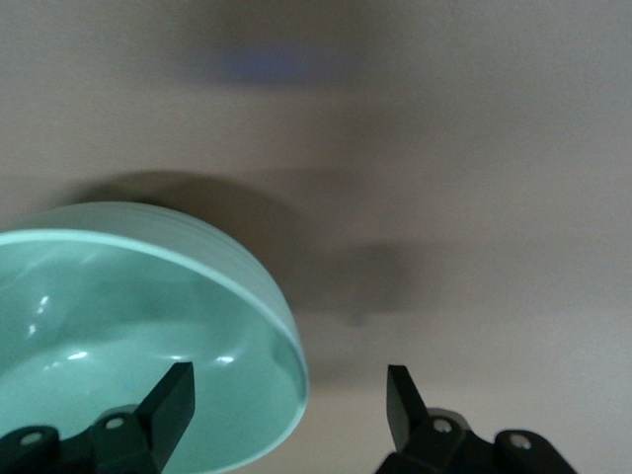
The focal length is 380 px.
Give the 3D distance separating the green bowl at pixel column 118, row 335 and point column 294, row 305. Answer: 83 mm
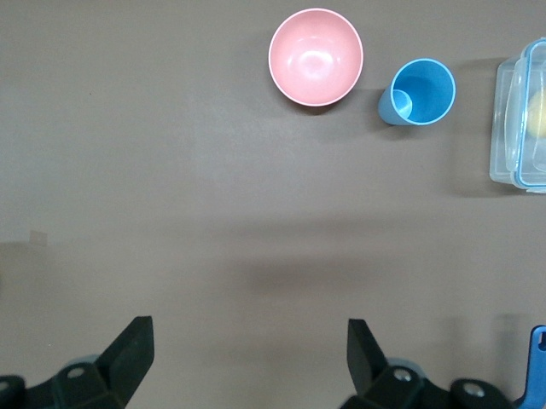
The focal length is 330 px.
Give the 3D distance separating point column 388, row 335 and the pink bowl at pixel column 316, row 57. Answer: 478 mm
